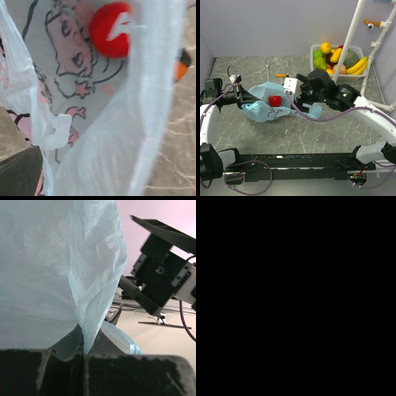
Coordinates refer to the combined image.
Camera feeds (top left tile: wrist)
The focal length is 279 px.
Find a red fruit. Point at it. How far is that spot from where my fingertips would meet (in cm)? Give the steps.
Where the fingertips would meet: at (119, 154), depth ≈ 14.9 cm
Red fruit: at (109, 29), depth ≈ 38.4 cm
Forward = object depth - fingertip depth = 38.4 - 14.9 = 23.5 cm
Right of the fingertips ≈ -2.2 cm
Down from the fingertips ≈ -14.3 cm
Straight-line distance = sqrt(forward^2 + right^2 + down^2) = sqrt(23.5^2 + (-2.2)^2 + (-14.3)^2) = 27.6 cm
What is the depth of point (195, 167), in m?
0.515
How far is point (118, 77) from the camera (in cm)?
45.1
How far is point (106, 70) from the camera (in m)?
0.442
